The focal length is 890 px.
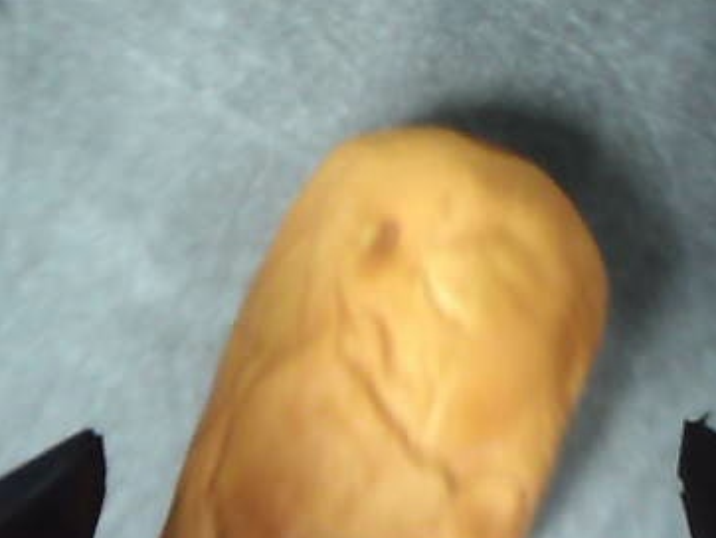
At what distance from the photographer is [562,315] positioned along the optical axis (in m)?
0.111

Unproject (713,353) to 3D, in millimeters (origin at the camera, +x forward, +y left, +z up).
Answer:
(145, -58, -14)

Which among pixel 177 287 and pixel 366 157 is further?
pixel 177 287

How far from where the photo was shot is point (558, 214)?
0.385ft

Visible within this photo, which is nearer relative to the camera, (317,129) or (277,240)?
(277,240)

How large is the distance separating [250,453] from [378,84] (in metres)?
0.069

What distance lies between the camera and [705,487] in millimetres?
111

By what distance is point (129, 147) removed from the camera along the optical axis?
0.523 ft

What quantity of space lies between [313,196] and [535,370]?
0.038 m

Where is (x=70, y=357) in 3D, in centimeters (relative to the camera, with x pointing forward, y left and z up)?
(16.6, 5.2, -1.6)

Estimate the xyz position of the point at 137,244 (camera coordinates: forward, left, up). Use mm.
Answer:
(161, 39, 4)

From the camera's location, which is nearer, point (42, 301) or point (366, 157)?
point (366, 157)

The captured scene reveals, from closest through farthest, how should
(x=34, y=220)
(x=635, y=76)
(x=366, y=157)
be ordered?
1. (x=366, y=157)
2. (x=635, y=76)
3. (x=34, y=220)

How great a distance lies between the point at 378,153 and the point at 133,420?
76mm

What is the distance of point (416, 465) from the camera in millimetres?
106

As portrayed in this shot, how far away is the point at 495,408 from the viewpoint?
106 mm

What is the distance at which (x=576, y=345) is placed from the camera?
11.3cm

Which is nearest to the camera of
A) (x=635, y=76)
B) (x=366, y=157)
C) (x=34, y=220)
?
(x=366, y=157)

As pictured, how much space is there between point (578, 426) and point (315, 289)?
6.2cm

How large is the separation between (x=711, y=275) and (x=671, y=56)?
0.036 metres

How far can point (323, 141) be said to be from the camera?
15.3 cm

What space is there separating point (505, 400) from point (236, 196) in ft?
0.229

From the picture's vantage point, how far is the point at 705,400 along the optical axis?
0.146 metres
